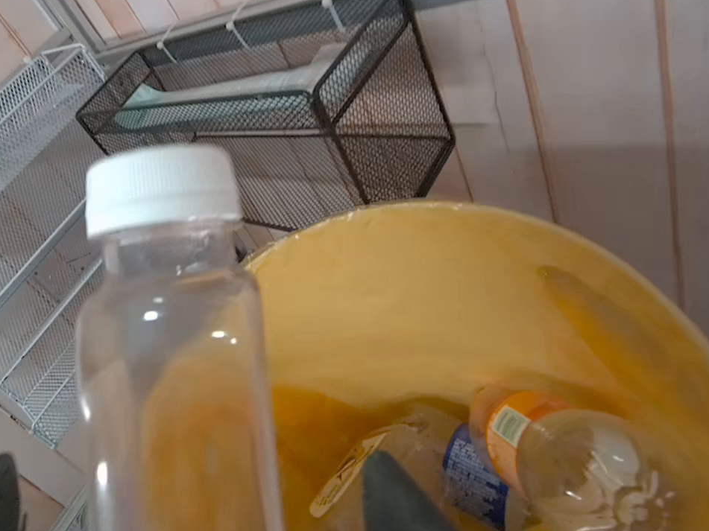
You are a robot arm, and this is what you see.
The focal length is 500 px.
What's the distance to the point at x=679, y=373 from the camera position?

~0.26 metres.

Camera-wise, the point at x=320, y=175 or the point at x=628, y=211, which is closer?

The point at x=628, y=211.

I want to know how far the point at x=10, y=513 is from the camera.

~0.08 metres.

Say the depth of the point at x=623, y=319.

~0.28 metres.

Depth to the point at x=104, y=63, please.

~0.57 metres.

Please estimate how far the point at x=10, y=513 lies from the point at x=679, y=373.

~0.25 metres.

